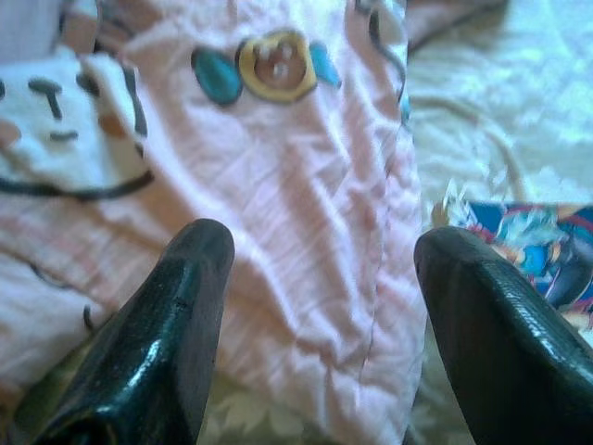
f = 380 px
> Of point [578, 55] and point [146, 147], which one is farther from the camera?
point [578, 55]
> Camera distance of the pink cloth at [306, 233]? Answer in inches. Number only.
11.9
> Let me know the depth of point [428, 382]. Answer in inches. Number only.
11.9
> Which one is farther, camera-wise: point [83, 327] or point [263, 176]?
point [263, 176]
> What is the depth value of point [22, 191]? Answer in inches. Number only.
9.9
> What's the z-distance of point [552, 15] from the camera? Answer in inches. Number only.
20.8
